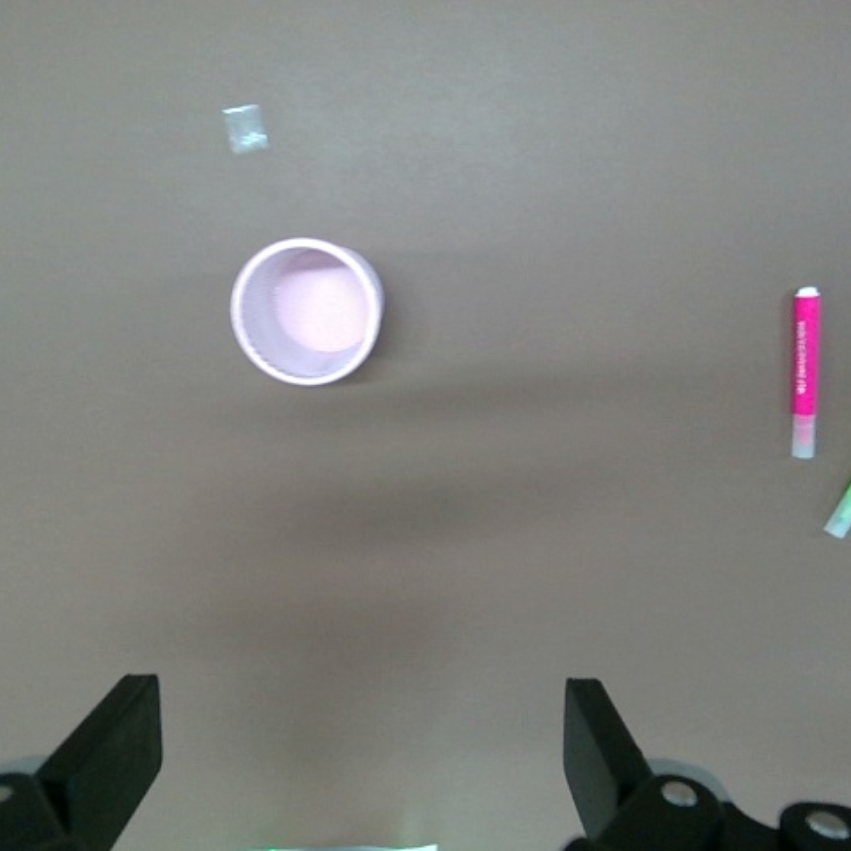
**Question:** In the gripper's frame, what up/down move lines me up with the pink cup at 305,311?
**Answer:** Move 12.2 centimeters up.

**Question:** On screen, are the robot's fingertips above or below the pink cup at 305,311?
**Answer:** In the image, the robot's fingertips are below the pink cup at 305,311.

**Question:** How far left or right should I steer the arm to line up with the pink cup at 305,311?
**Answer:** For the pink cup at 305,311: 6.7 centimeters left.

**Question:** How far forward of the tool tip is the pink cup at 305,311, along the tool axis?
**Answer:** Approx. 36.1 centimeters.

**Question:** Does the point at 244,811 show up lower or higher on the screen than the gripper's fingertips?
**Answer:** In the picture, the point at 244,811 appears lower than the gripper's fingertips.

